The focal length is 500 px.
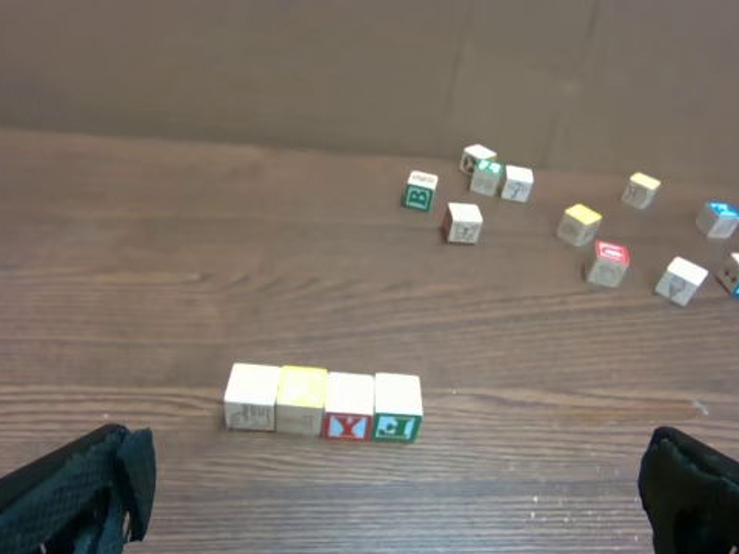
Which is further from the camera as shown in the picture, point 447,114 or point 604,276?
point 447,114

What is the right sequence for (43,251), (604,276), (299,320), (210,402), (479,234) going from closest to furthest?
(210,402)
(299,320)
(43,251)
(604,276)
(479,234)

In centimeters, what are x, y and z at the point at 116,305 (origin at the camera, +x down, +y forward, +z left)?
(2.2, 39.0, 19.7)

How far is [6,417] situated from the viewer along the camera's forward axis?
307mm

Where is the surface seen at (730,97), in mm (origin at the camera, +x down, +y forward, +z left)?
(-230, 627, -462)

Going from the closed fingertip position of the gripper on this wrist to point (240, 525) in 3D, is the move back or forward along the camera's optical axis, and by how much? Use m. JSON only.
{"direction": "forward", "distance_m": 0.178}

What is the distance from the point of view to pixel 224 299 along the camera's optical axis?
410 mm

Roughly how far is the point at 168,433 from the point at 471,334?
0.774 feet

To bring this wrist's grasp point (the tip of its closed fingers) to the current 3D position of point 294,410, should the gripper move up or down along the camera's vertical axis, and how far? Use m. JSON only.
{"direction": "down", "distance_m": 0.047}

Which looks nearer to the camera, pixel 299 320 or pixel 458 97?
pixel 299 320

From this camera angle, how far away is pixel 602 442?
0.34 metres

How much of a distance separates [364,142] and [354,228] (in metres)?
0.18

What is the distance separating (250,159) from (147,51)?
16.2 cm

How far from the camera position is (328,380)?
1.042 ft

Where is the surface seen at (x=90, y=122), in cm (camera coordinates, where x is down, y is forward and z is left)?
(-19.1, 62.0, 34.5)

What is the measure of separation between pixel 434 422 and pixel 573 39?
1.577 ft

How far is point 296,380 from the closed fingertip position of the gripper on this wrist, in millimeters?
227

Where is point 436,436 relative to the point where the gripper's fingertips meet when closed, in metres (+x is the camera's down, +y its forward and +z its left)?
(0.072, 0.236, -0.044)

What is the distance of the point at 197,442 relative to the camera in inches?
12.15

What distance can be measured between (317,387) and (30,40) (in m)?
0.55

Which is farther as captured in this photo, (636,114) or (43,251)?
(636,114)

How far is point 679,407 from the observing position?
37.3cm

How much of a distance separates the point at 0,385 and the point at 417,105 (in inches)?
19.77

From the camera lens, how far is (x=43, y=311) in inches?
14.85

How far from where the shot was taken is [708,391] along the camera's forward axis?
38.8 cm

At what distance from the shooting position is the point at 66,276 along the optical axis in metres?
0.41

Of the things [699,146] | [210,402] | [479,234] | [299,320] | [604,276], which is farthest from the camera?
[699,146]
